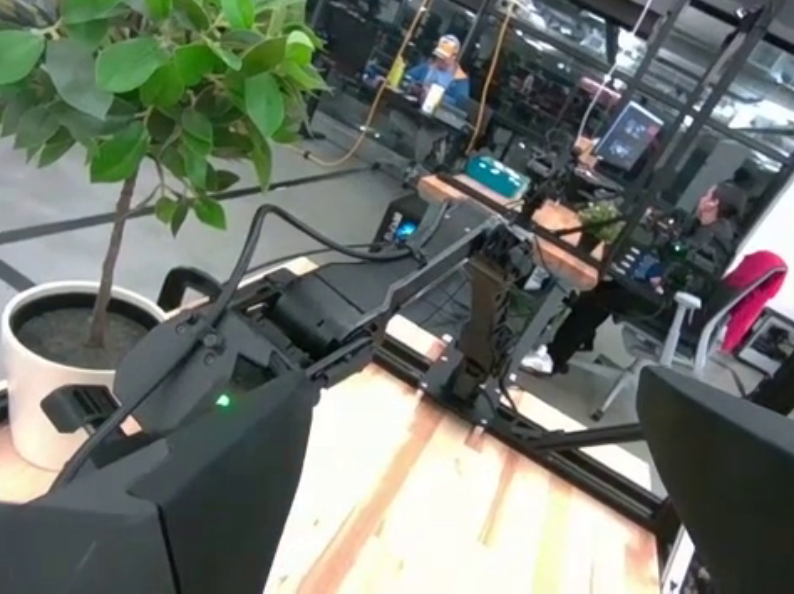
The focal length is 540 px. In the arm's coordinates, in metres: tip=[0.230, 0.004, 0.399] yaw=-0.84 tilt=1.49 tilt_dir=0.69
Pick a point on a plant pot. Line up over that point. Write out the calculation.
Plant pot: at (57, 368)
Where the gripper would land: below the picture
Gap right in the picture ≈ -0.192 m
Gap up in the picture ≈ 0.267 m
Picture right, in the arm's axes = (cos(yaw), sin(yaw)) = (cos(-0.84), sin(-0.84)) = (0.667, -0.745)
Picture up, in the arm's axes = (-sin(yaw), cos(yaw)) = (0.745, 0.667)
Move = gap right * picture right + gap up * picture up = -0.192 * (0.667, -0.745) + 0.267 * (0.745, 0.667) = (0.071, 0.321) m
Target = tip + move = (0.230, 0.004) + (0.071, 0.321) = (0.301, 0.325) m
Length of the move = sqrt(0.071^2 + 0.321^2) = 0.329 m
Lined up already (within 0.02 m)? 0.329 >= 0.02, so no
